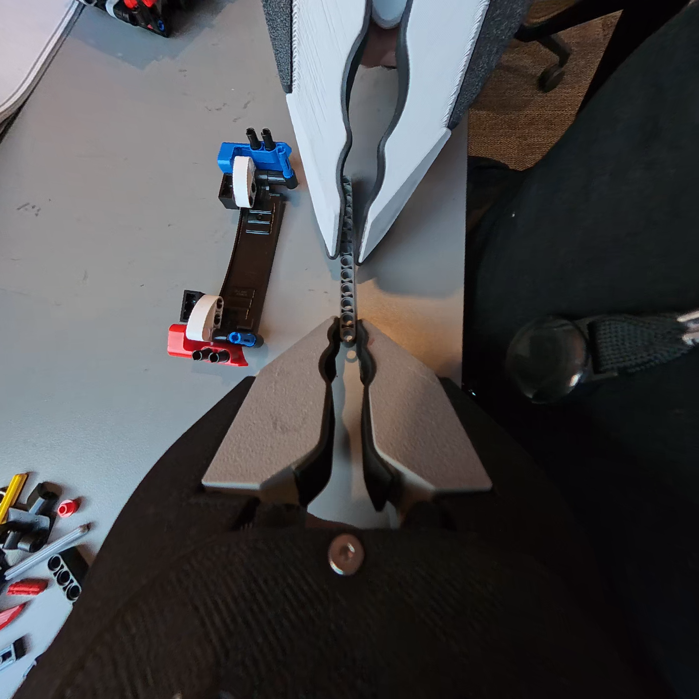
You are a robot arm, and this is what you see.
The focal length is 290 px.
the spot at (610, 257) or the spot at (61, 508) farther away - The spot at (61, 508)
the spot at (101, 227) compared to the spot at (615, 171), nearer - The spot at (615, 171)
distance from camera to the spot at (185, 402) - 154 millimeters
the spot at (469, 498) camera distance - 62 millimeters
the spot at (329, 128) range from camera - 115 millimeters
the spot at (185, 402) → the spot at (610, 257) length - 188 millimeters
